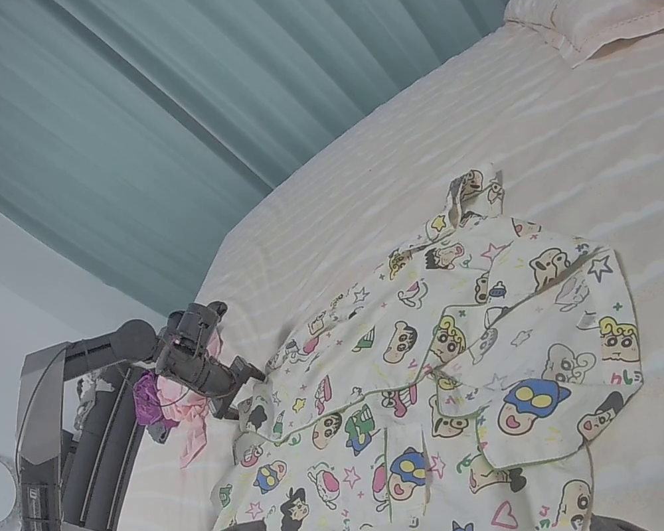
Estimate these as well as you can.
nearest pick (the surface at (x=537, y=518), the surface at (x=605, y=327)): the surface at (x=537, y=518)
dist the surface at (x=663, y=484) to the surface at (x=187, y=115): 203.4 centimeters
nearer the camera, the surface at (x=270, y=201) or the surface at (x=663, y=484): the surface at (x=663, y=484)
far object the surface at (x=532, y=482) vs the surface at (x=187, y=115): the surface at (x=187, y=115)
